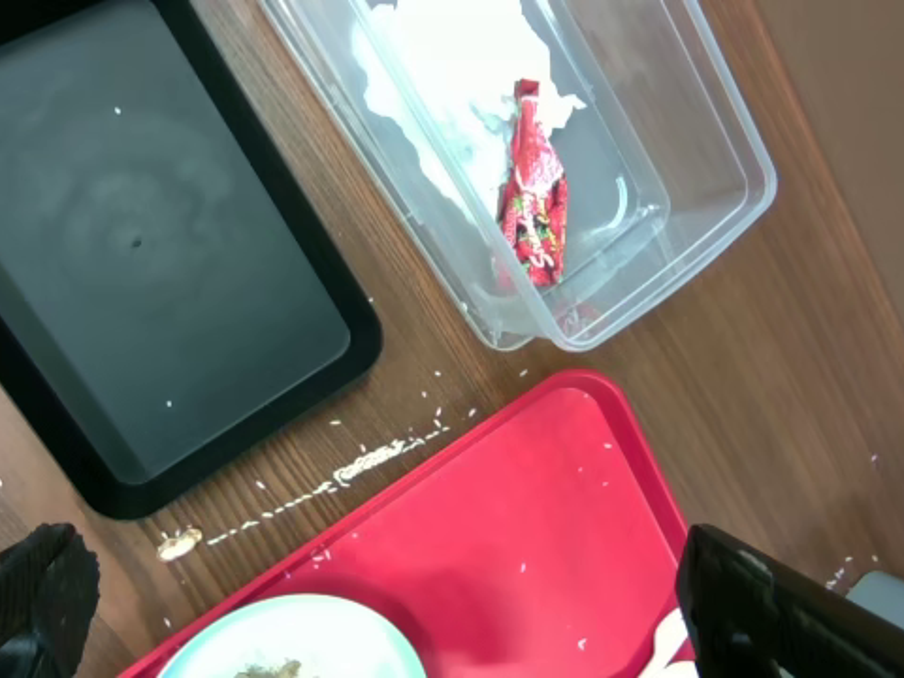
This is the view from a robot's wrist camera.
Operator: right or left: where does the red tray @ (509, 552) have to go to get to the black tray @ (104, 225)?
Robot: left
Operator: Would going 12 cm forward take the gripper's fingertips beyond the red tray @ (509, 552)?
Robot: no
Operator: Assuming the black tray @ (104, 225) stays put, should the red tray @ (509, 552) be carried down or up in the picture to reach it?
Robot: up
